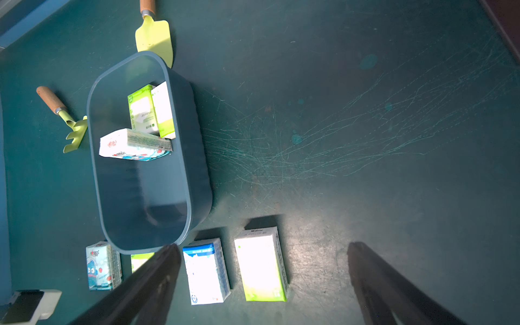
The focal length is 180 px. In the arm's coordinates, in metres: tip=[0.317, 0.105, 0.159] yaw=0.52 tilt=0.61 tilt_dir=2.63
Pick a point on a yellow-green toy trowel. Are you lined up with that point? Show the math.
Yellow-green toy trowel: at (152, 34)
Spot straight below the gripper: (299, 202)
Error right in the image ≈ -0.244 m
Error up in the image ≈ 0.247 m
Image right, in the arm's axes = (cos(yaw), sin(yaw)) = (cos(0.52), sin(0.52)) = (0.868, 0.497)
Image up, in the arm's axes = (-sin(yaw), cos(yaw)) = (-0.497, 0.868)
Move = error right × image right + error up × image up = -0.244 × (0.868, 0.497) + 0.247 × (-0.497, 0.868) = (-0.335, 0.093) m
Target = tip + move = (0.317, 0.105) + (-0.335, 0.093) = (-0.018, 0.198) m
Distance to move = √((-0.335)² + 0.093²) = 0.348 m
Lined up (within 0.02 m)? 0.348 ≥ 0.02, so no
